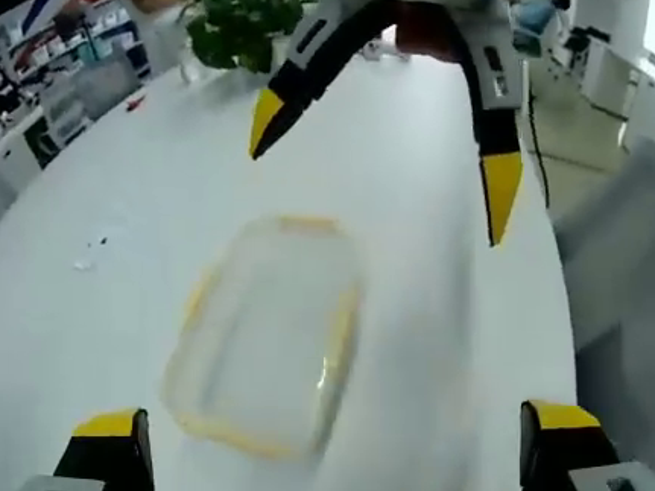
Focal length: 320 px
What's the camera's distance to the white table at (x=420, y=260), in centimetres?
about 32 centimetres
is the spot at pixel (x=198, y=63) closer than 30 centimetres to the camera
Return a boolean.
false
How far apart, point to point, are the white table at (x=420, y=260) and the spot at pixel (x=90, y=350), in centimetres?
about 38 centimetres
